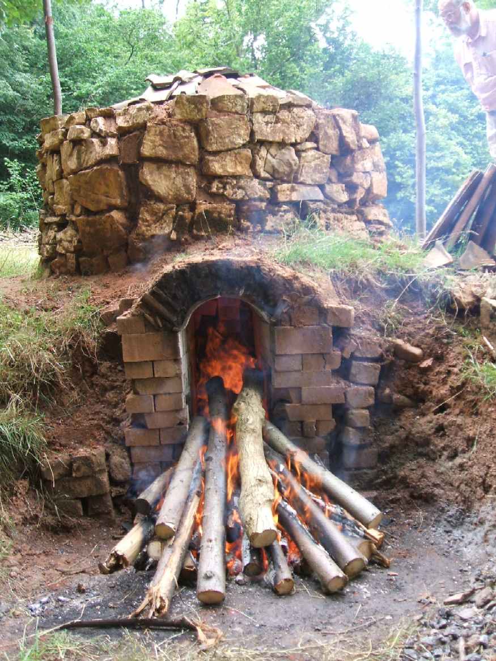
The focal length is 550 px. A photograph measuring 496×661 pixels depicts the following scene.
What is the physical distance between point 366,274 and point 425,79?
12.0 metres

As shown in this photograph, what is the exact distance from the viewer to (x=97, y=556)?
376 centimetres

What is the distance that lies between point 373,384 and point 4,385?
287 centimetres

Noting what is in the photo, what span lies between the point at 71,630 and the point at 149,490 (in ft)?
3.79

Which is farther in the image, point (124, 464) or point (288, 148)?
point (288, 148)

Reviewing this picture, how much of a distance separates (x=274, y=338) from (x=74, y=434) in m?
1.71

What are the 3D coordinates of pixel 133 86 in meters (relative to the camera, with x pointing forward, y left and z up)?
(14.05, 2.94, 6.27)

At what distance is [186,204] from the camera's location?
17.1ft

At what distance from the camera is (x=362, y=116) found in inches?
518

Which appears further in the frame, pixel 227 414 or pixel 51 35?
pixel 51 35

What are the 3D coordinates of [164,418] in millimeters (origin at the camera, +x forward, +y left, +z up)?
(4285, 652, -690)

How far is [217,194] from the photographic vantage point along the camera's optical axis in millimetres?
5254

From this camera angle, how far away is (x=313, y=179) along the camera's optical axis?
5.55 m

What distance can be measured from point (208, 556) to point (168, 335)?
1.68 metres

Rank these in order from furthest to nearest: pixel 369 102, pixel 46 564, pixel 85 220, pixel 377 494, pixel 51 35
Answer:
pixel 369 102 > pixel 51 35 > pixel 85 220 > pixel 377 494 > pixel 46 564

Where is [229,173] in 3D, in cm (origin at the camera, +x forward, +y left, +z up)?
(524, 17, 151)

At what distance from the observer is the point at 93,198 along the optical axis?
5387 millimetres

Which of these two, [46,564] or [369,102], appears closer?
[46,564]

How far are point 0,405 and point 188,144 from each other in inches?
112

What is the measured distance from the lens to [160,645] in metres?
2.61

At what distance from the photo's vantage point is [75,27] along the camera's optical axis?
15070mm

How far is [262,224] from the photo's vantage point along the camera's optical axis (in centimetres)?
532

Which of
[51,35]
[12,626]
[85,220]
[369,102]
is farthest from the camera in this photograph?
[369,102]
